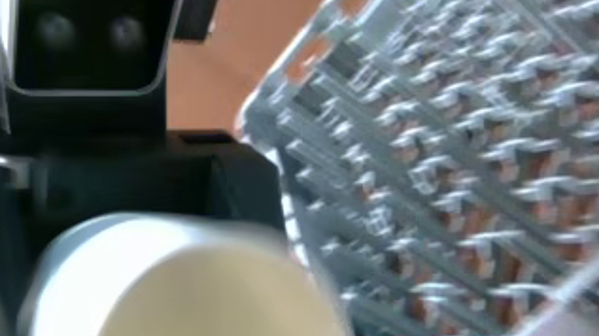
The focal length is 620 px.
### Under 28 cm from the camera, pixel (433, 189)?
No

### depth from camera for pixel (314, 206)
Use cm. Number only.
59.3

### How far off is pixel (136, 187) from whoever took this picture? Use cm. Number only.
17.9

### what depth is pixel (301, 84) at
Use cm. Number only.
70.9

